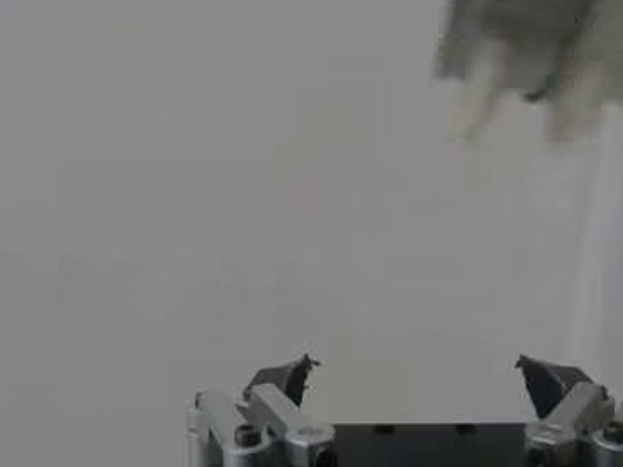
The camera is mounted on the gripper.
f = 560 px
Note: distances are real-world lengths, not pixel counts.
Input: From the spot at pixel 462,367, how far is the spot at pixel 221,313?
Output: About 11.5 inches.
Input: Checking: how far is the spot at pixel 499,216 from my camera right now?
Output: About 26.3 inches.
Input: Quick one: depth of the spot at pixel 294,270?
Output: About 26.2 inches.
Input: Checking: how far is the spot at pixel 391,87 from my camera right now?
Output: About 26.9 inches.
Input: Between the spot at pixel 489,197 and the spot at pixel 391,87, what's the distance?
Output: About 7.1 inches.
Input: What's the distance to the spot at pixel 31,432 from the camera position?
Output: About 25.6 inches.
